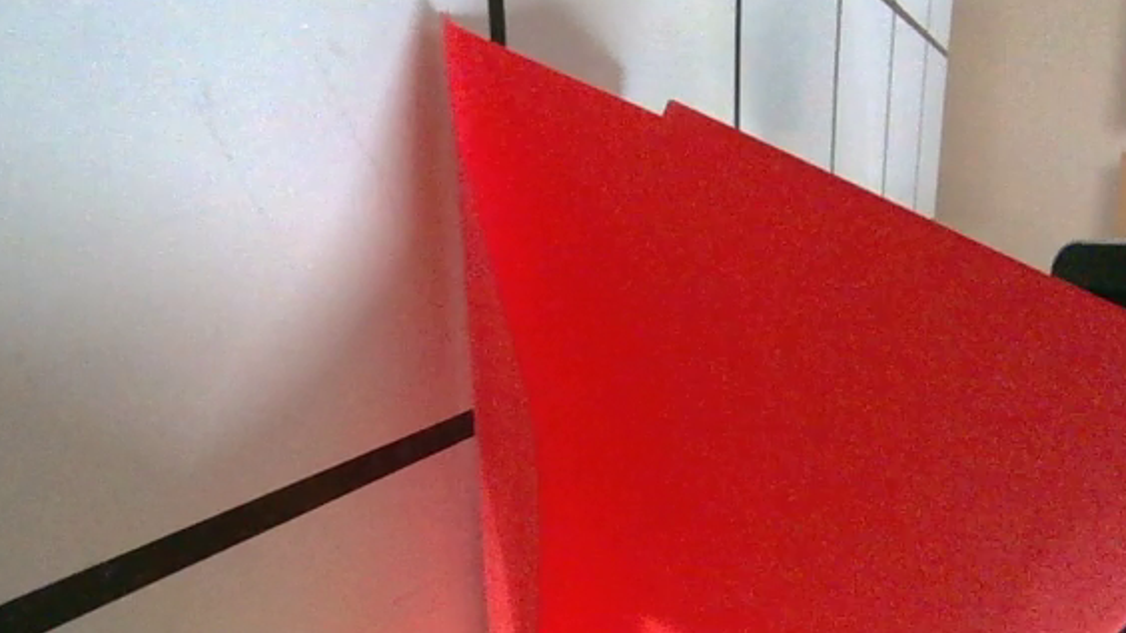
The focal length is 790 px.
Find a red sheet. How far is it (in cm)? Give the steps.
Position in the image: (837, 504)
Opposite edges: (474, 329), (1119, 628)
Span in the image = √((1119 − 474)² + (628 − 329)²) = 711 px
Physical span ≈ 9.1 cm
Distance from the camera = focal length × physical span / span in the image = 790 × 9.1 / 711 = 10.1 cm
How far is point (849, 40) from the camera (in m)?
0.277
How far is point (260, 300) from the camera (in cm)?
8.1
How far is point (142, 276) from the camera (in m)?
0.070
